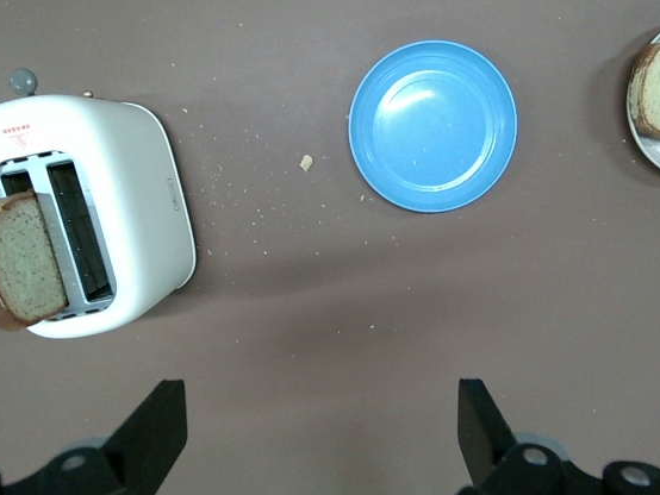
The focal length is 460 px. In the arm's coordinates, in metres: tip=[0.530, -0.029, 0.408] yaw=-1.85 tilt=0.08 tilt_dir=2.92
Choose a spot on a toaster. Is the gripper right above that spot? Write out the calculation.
Toaster: pixel (95, 161)
Where the gripper would land: (343, 207)
Error right in the picture ~ -0.213 m
Error up in the picture ~ 0.071 m
Picture right, in the arm's axes = (cos(yaw), sin(yaw)) = (cos(-1.85), sin(-1.85)) = (-0.276, -0.961)
Picture up, in the arm's axes = (-sin(yaw), cos(yaw)) = (0.961, -0.276)
Move = error right * picture right + error up * picture up = -0.213 * (-0.276, -0.961) + 0.071 * (0.961, -0.276) = (0.127, 0.185) m
Target = tip + move = (0.530, -0.029) + (0.127, 0.185) = (0.657, 0.156) m
Length of the move = sqrt(0.127**2 + 0.185**2) = 0.224 m
Lined up (within 0.02 m)? 0.224 >= 0.02, so no
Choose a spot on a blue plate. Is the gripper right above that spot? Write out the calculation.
Blue plate: pixel (433, 114)
Where the gripper would land: (343, 207)
Error right in the picture ~ 0.110 m
Error up in the picture ~ 0.111 m
Picture right, in the arm's axes = (cos(yaw), sin(yaw)) = (cos(-1.85), sin(-1.85)) = (-0.276, -0.961)
Picture up, in the arm's axes = (-sin(yaw), cos(yaw)) = (0.961, -0.276)
Move = error right * picture right + error up * picture up = 0.110 * (-0.276, -0.961) + 0.111 * (0.961, -0.276) = (0.076, -0.136) m
Target = tip + move = (0.530, -0.029) + (0.076, -0.136) = (0.606, -0.165) m
Length of the move = sqrt(0.076**2 + (-0.136)**2) = 0.156 m
Lined up (within 0.02 m)? 0.156 >= 0.02, so no
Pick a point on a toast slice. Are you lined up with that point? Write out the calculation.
Toast slice: pixel (13, 275)
Where the gripper would land: (343, 207)
Error right in the picture ~ -0.261 m
Error up in the picture ~ -0.016 m
Picture right, in the arm's axes = (cos(yaw), sin(yaw)) = (cos(-1.85), sin(-1.85)) = (-0.276, -0.961)
Picture up, in the arm's axes = (-sin(yaw), cos(yaw)) = (0.961, -0.276)
Move = error right * picture right + error up * picture up = -0.261 * (-0.276, -0.961) + (-0.016) * (0.961, -0.276) = (0.057, 0.255) m
Target = tip + move = (0.530, -0.029) + (0.057, 0.255) = (0.587, 0.226) m
Length of the move = sqrt(0.057**2 + 0.255**2) = 0.261 m
Lined up (within 0.02 m)? 0.261 >= 0.02, so no
